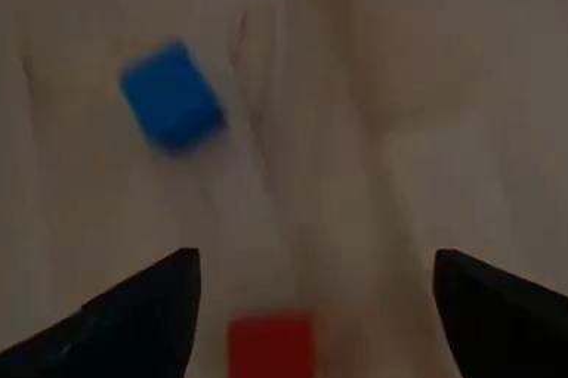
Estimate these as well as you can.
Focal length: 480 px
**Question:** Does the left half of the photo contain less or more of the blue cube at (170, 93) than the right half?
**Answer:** More.

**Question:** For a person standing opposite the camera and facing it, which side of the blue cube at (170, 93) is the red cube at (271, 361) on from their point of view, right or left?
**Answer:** Left.

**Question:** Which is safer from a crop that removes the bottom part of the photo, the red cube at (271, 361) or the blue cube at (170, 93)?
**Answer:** The blue cube.

